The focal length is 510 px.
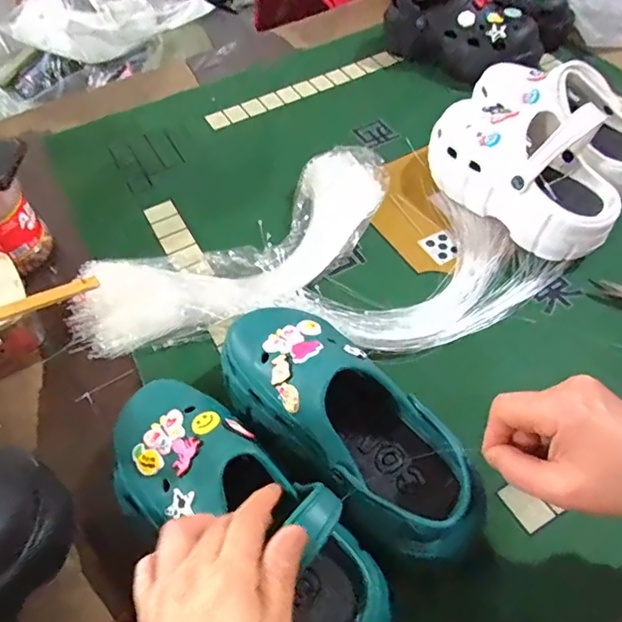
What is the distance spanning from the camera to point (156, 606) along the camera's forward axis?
27.6 cm

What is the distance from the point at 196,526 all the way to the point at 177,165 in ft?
1.846

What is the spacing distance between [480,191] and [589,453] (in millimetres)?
385

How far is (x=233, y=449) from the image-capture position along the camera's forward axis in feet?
1.171

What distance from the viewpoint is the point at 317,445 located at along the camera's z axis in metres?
0.393

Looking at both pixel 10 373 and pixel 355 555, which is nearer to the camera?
pixel 355 555

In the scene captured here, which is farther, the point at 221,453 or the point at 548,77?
the point at 548,77

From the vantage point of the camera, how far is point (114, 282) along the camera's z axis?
0.557 meters

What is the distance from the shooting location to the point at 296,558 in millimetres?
281

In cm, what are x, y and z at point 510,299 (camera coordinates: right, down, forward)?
(21.9, -1.3, 55.9)

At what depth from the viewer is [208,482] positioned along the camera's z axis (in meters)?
0.354

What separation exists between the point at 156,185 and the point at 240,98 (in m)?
0.220

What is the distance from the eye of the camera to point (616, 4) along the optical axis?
0.787 m

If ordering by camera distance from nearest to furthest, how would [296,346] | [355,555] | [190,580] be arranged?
[190,580] < [355,555] < [296,346]

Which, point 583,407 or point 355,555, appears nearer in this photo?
point 583,407

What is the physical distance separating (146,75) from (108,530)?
2.425 ft

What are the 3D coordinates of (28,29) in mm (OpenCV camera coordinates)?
(-574, -572, 1034)

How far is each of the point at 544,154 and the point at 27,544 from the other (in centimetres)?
56.4

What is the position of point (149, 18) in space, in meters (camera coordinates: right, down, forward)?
(-0.338, -0.613, 1.067)

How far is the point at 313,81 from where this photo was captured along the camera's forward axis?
82.4cm

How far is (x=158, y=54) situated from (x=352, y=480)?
0.883 m

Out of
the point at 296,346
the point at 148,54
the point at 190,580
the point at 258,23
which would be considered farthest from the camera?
the point at 258,23

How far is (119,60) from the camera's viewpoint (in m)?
1.020
